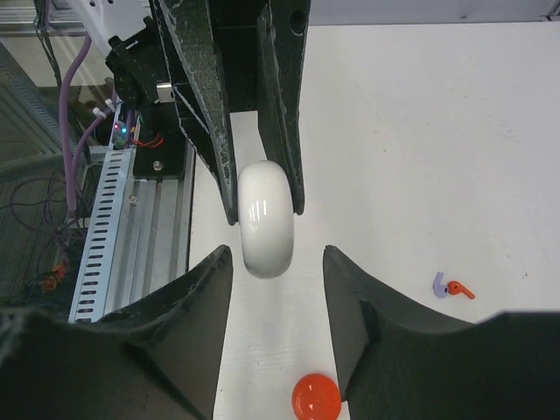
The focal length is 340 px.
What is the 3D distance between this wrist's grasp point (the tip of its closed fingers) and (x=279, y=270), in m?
0.019

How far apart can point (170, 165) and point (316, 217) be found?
0.213m

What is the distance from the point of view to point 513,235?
43.6 centimetres

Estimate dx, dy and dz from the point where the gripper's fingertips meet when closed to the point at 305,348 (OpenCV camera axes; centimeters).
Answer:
(2.8, 13.1, 22.1)

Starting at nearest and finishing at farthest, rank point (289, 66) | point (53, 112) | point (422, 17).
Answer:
point (289, 66)
point (422, 17)
point (53, 112)

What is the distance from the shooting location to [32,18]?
62.4cm

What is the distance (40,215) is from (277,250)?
94.5 centimetres

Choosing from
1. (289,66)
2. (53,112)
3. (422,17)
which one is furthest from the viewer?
(53,112)

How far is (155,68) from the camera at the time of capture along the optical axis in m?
0.390

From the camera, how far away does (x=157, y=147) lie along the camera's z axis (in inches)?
19.07

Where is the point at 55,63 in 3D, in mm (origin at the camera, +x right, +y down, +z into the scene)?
(-449, -296, 670)

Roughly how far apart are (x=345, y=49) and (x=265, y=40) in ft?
1.691

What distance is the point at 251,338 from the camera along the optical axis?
374mm

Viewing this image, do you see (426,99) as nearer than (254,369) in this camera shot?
No

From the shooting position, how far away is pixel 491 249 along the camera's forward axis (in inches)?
16.79

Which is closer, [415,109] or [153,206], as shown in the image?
[153,206]

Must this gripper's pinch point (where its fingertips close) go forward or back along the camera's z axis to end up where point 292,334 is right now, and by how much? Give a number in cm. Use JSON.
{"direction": "forward", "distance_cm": 22.7}

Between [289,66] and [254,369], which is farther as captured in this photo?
[254,369]

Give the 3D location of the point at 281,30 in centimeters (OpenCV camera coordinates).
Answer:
(0.0, -7.5, 14.0)

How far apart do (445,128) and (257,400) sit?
0.456m

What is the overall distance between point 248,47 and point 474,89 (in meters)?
0.525

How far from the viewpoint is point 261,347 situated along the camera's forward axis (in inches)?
14.57

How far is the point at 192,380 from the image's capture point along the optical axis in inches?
3.26

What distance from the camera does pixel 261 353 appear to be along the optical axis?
1.205ft

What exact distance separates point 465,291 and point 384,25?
0.501 meters

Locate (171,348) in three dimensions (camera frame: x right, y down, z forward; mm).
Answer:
(-22, 27, 66)

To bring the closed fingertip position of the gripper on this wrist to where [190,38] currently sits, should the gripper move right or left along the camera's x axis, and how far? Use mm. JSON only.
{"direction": "left", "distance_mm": 34}
